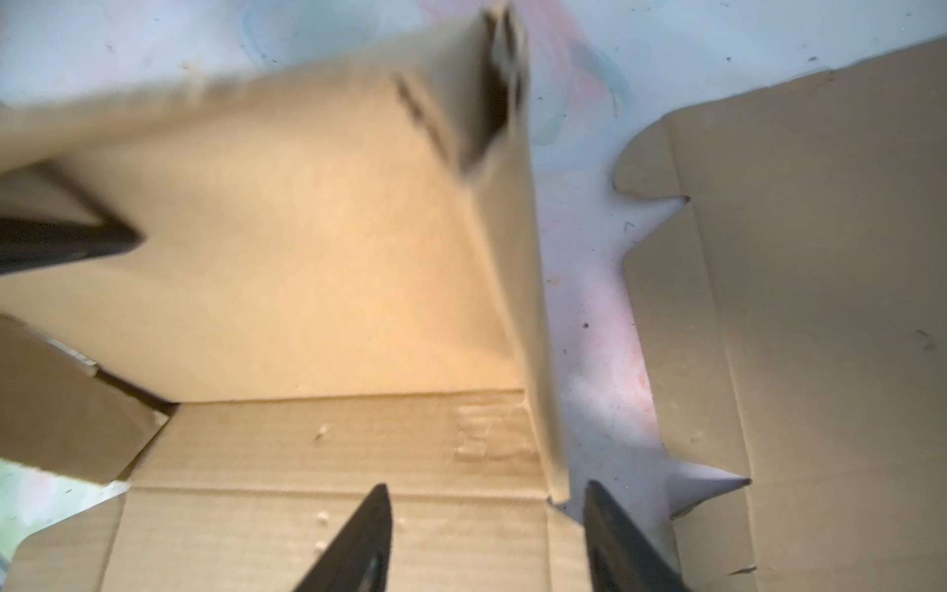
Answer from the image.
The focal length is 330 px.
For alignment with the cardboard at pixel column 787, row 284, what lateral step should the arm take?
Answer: right: 18.0 centimetres
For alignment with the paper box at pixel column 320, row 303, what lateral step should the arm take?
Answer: left: 6.5 centimetres
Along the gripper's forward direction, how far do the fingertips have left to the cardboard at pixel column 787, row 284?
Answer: 11.6 centimetres
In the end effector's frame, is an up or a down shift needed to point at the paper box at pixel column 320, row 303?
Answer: up
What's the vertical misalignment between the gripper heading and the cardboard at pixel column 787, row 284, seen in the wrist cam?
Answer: up: 1.2 centimetres
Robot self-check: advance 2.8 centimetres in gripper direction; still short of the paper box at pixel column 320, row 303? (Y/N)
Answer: Y
